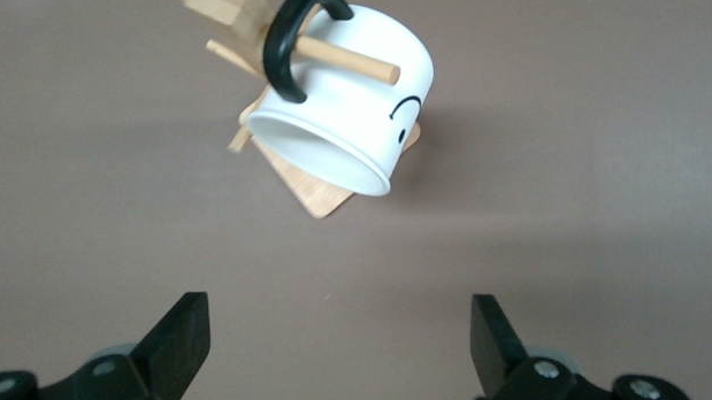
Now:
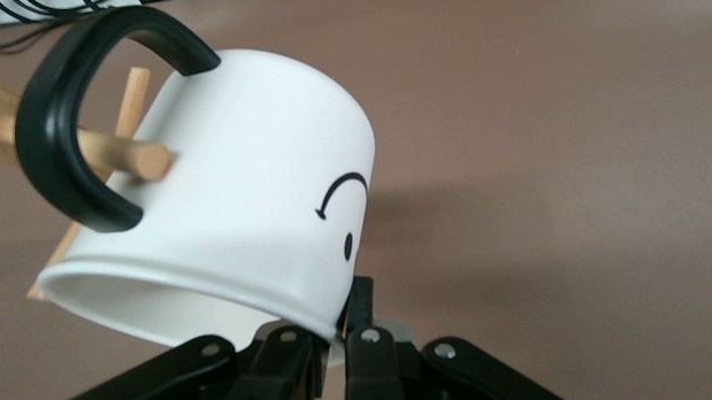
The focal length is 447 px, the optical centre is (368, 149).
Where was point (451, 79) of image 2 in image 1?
[524, 20]
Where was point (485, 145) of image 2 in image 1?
[546, 82]
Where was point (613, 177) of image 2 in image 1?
[657, 123]
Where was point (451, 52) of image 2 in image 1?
out of view
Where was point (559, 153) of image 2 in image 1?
[611, 96]
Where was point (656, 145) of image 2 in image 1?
[703, 99]
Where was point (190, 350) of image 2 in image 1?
on the gripper
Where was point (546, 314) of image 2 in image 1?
[577, 229]
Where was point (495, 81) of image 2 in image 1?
[563, 25]
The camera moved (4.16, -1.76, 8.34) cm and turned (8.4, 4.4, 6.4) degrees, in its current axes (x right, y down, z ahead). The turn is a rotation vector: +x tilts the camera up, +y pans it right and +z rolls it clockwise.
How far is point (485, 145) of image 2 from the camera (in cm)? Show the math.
In image 1: (546, 82)
Lens distortion: small
Without the rotation = (546, 82) rotated by (-8.4, -4.4, -6.4) degrees = (501, 132)
Parallax in x = 501 − 485 = 16 px
Pixels from centre = 501 − 368 = 133 px
Depth = (focal length × move right − pixels from centre × move ahead) / parallax = (447 × 4.16 − 133 × 8.34) / 16 = (1859.52 − 1109.22) / 16 = 750.3 / 16 = 46.9 cm
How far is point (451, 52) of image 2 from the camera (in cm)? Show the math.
In image 1: out of view, so can't triangulate
Depth ≈ 49.5 cm
